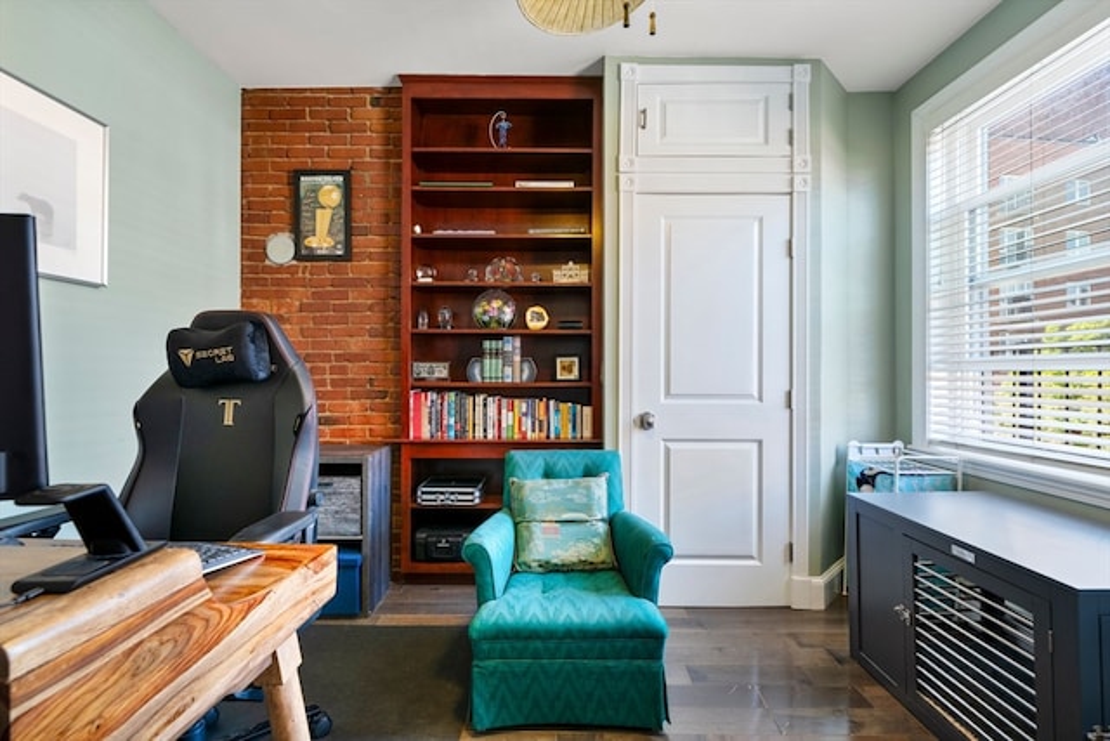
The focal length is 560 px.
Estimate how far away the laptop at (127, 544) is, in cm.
61.2
